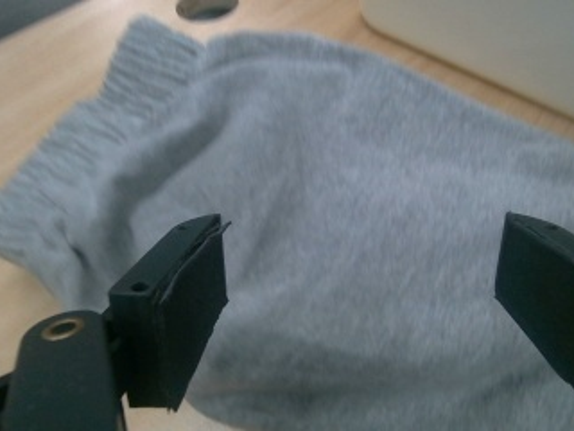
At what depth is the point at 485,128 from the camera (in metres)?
0.181

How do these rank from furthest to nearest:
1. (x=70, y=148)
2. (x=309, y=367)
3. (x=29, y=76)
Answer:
(x=29, y=76) > (x=70, y=148) > (x=309, y=367)

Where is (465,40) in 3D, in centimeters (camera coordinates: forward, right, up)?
(22.4, 10.7, 10.5)

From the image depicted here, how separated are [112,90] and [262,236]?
110 mm

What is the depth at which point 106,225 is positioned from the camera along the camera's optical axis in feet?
0.467

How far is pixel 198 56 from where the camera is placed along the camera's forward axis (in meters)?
0.194

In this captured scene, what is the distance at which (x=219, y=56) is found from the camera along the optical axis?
191 millimetres

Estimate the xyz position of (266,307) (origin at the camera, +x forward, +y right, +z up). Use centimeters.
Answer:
(12.6, -0.6, -3.0)

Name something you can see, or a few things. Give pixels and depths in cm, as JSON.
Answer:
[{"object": "ribbed hem", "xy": [92, 142], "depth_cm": 17.8}]

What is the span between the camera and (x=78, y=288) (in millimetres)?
137

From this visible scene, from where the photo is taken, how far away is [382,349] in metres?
0.114

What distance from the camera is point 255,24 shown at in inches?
11.53

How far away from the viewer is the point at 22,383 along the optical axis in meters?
0.054

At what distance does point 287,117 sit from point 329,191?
4.0 cm

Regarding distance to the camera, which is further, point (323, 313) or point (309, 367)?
point (323, 313)

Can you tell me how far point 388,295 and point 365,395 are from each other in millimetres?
35

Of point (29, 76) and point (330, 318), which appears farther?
point (29, 76)

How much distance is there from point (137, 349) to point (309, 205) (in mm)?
101
